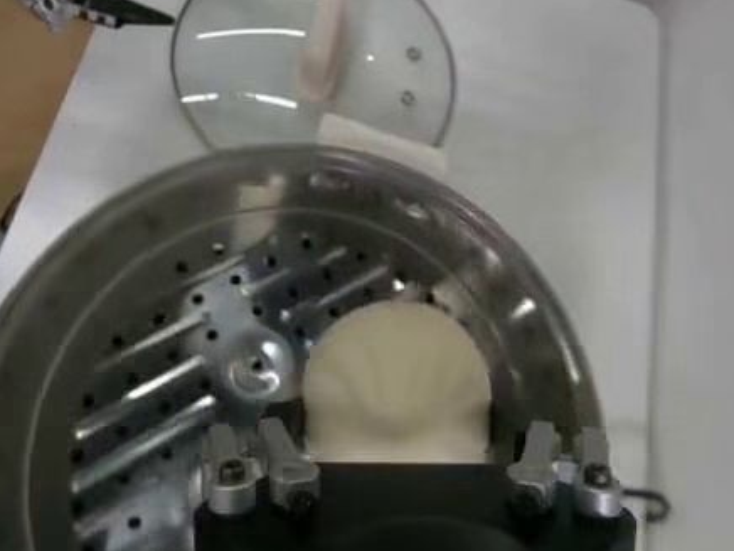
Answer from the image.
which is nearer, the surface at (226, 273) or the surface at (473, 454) The surface at (473, 454)
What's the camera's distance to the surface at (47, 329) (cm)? 27.7 cm
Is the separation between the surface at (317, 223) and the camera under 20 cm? Nope
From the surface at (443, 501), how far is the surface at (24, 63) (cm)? 147.4 cm
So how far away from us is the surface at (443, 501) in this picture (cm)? 15.2 cm
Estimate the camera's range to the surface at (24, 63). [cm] 125.9 cm
